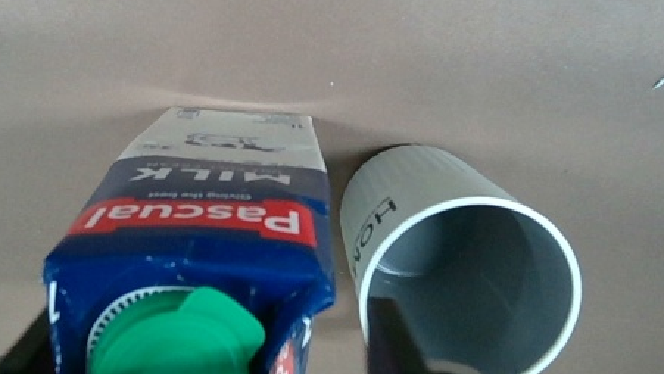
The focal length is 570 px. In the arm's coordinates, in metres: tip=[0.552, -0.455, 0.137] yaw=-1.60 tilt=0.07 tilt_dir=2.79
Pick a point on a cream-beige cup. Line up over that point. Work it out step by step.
Cream-beige cup: at (468, 270)
Going straight down, the gripper lands at: (223, 338)
Gap right in the picture: about 0.111 m
Gap up in the picture: about -0.032 m (measured parallel to the ground, though from here the point appears above the landing spot)
Picture right, in the arm's axes = (cos(yaw), sin(yaw)) = (cos(-1.60), sin(-1.60)) = (-0.029, -1.000)
Picture up, in the arm's axes = (-sin(yaw), cos(yaw)) = (1.000, -0.029)
Move = gap right * picture right + gap up * picture up = 0.111 * (-0.029, -1.000) + (-0.032) * (1.000, -0.029) = (-0.035, -0.110) m
Target = tip + move = (0.552, -0.455) + (-0.035, -0.110) = (0.517, -0.565) m
Length of the move = sqrt((-0.035)^2 + (-0.110)^2) = 0.115 m
Lined up before the move (within 0.02 m)? 0.115 >= 0.02, so no
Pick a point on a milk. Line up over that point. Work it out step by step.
Milk: at (198, 264)
Going straight down, the gripper lands at: (223, 338)
Gap right in the picture: about 0.000 m
Gap up in the picture: about 0.041 m
Picture right, in the arm's axes = (cos(yaw), sin(yaw)) = (cos(-1.60), sin(-1.60)) = (-0.029, -1.000)
Picture up, in the arm's axes = (-sin(yaw), cos(yaw)) = (1.000, -0.029)
Move = gap right * picture right + gap up * picture up = 0.000 * (-0.029, -1.000) + 0.041 * (1.000, -0.029) = (0.041, -0.001) m
Target = tip + move = (0.552, -0.455) + (0.041, -0.001) = (0.593, -0.456) m
Length of the move = sqrt(0.041^2 + (-0.001)^2) = 0.041 m
Lined up before the move (within 0.02 m)? 0.041 >= 0.02, so no
